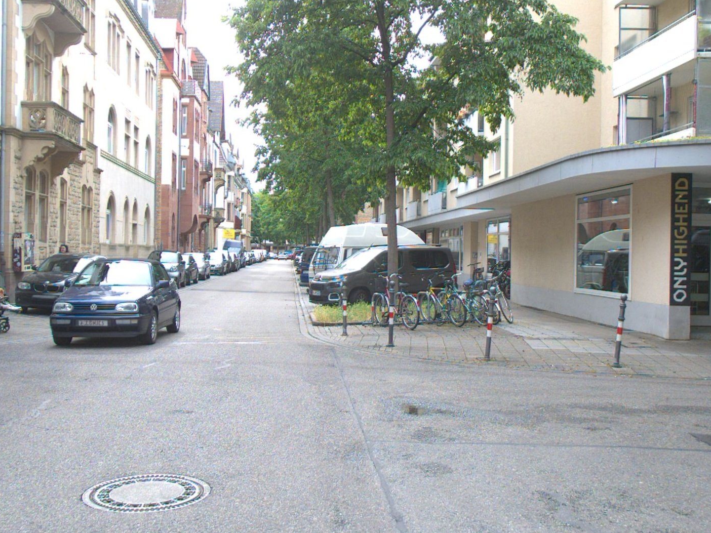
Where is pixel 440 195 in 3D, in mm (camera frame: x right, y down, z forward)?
(4583, -3642, 43968)

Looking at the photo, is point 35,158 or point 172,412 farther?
point 35,158

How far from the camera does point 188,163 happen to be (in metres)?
56.9

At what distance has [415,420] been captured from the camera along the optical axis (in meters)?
7.32

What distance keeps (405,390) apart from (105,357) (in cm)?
487

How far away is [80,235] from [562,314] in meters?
18.4

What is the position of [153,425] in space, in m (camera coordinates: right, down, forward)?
(-1.70, 1.28, 6.85)

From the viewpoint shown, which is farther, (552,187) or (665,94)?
(665,94)

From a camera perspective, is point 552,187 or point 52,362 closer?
point 52,362

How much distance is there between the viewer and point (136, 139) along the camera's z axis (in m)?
41.6

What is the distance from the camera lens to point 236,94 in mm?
19686

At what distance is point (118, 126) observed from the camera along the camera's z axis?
36.8 metres

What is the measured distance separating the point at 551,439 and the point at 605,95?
2624 centimetres

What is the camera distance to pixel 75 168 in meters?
29.3

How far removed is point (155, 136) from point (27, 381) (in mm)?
39517

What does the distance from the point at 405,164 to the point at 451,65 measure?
9.85 feet

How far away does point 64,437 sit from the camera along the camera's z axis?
6.39 meters

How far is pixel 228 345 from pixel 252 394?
191 inches

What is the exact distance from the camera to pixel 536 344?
557 inches

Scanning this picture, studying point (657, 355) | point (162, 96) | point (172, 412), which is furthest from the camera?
point (162, 96)

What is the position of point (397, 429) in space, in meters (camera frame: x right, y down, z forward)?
(0.35, 1.31, 6.94)

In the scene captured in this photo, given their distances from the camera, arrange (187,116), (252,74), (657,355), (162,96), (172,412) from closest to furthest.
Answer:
(172,412), (657,355), (252,74), (162,96), (187,116)

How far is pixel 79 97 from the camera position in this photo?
2985 centimetres
